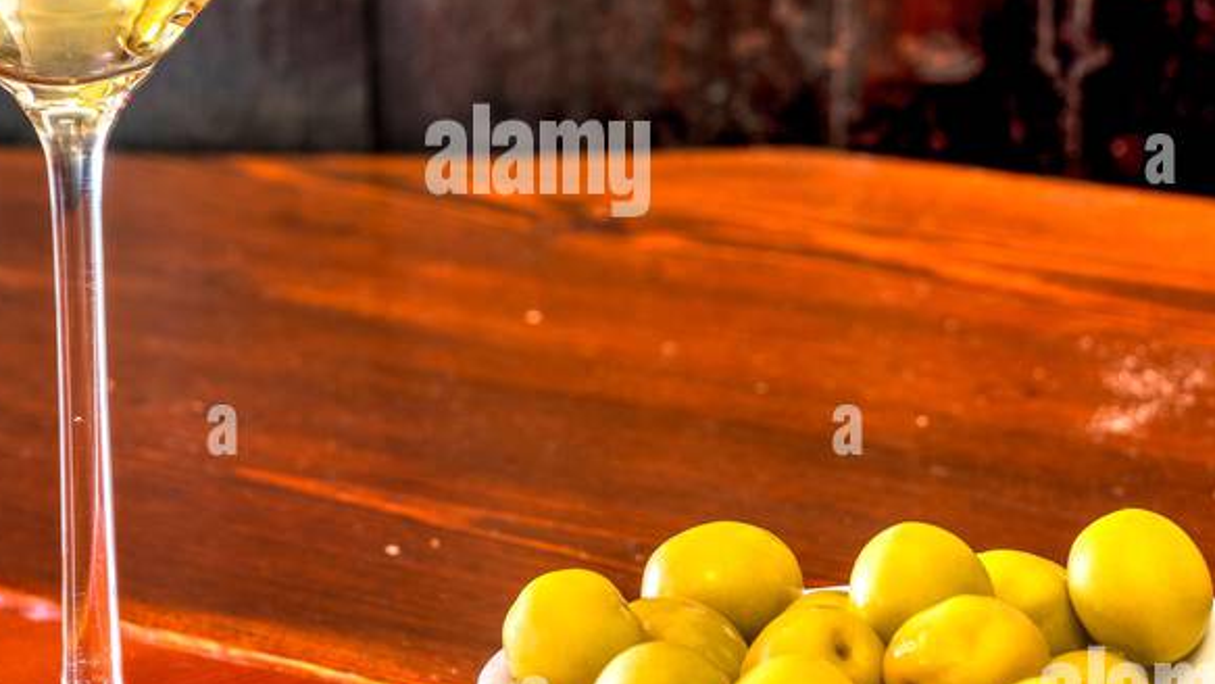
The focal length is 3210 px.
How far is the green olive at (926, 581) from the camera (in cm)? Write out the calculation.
Edges: (851, 603), (969, 545)
Real span ≈ 2.3 cm
Apparent span = √((969 − 851)² + (603 − 545)²) = 131 px
Distance = focal length × real span ÷ apparent span = 3210 × 2.3 ÷ 131 = 56.4 cm
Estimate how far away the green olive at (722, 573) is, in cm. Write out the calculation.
Edges: (659, 546), (794, 601)
Real span ≈ 2.6 cm
Apparent span = √((794 − 659)² + (601 − 546)²) = 146 px
Distance = focal length × real span ÷ apparent span = 3210 × 2.6 ÷ 146 = 57.2 cm
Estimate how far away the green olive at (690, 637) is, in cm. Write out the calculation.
Edges: (631, 603), (743, 658)
Real span ≈ 2.2 cm
Apparent span = √((743 − 631)² + (658 − 603)²) = 125 px
Distance = focal length × real span ÷ apparent span = 3210 × 2.2 ÷ 125 = 56.5 cm
